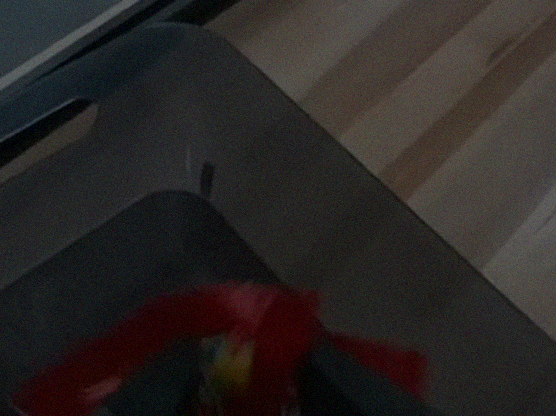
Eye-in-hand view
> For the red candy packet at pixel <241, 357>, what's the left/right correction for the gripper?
left: 0.1 inches
